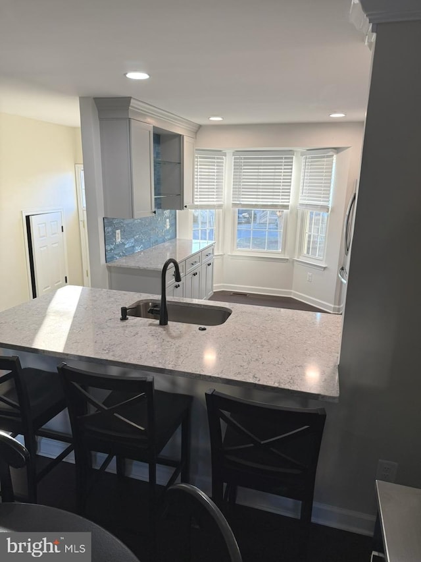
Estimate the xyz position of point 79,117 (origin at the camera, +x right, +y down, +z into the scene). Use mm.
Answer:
(-1611, -2003, 4508)

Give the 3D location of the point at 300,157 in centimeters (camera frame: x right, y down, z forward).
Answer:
(135, -185, 550)

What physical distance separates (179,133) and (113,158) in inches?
54.0

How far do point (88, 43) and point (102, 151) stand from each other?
5.38 feet

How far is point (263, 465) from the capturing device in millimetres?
1412

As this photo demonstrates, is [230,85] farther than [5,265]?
No

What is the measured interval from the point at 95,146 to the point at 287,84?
1.84 meters

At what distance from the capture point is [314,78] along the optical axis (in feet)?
8.50

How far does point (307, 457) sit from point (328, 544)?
2.02 ft

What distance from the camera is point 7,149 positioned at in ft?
14.3

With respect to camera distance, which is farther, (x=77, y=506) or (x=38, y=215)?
(x=38, y=215)

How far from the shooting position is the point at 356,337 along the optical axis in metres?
1.60

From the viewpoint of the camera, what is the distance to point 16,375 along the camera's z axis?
5.08 ft

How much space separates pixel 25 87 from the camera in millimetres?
2984

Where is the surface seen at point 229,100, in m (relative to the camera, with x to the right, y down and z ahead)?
(0.17, -1.65, 3.37)

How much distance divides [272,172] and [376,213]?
14.6 ft

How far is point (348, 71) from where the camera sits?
2398 mm

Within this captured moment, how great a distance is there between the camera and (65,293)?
2688 mm

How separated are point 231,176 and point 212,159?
39 cm

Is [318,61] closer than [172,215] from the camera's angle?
Yes

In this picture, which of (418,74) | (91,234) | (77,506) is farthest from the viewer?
(91,234)

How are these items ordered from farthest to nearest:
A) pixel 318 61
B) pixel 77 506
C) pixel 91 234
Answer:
pixel 91 234, pixel 318 61, pixel 77 506

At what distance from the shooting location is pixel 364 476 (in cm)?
175
